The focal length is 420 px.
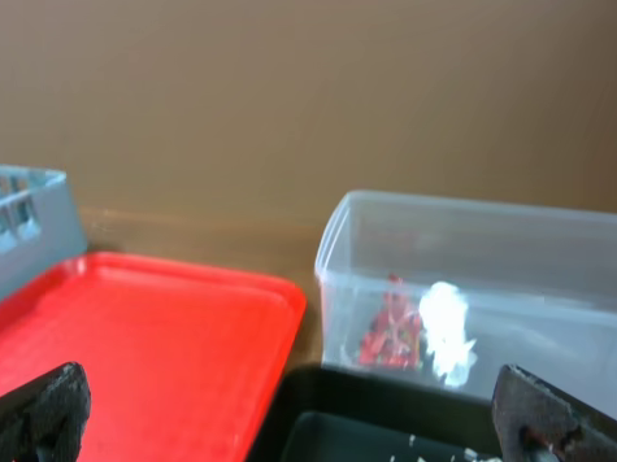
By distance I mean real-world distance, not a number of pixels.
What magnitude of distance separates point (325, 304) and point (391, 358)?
7.0cm

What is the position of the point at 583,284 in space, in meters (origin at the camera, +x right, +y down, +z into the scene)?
(0.272, 0.053, 0.425)

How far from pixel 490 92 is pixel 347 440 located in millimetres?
447

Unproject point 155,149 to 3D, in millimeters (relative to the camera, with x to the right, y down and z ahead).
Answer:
(-231, -123, 626)

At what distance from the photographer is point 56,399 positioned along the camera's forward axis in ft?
0.26

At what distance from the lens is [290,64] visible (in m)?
0.55

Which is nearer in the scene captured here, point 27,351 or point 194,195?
point 27,351

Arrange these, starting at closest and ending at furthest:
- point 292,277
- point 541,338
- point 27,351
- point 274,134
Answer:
point 541,338 → point 27,351 → point 292,277 → point 274,134

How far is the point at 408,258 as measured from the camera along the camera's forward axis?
1.515 ft

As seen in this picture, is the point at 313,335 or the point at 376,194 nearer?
the point at 313,335

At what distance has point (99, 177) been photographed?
65.9cm

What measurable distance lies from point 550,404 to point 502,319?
8.74 inches

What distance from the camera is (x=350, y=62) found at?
541mm

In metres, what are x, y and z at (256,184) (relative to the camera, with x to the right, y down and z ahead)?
(-0.078, -0.069, 0.628)

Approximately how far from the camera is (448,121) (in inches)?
21.84

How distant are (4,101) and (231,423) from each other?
0.63 metres

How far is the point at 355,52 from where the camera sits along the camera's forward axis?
0.54m

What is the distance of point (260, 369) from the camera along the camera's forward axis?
1.164 ft

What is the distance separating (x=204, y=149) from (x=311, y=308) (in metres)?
0.31

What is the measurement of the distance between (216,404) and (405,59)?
0.45m

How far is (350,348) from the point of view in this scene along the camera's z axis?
0.33 metres

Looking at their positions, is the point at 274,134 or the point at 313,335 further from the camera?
the point at 274,134

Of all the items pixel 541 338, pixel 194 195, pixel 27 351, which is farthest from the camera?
pixel 194 195
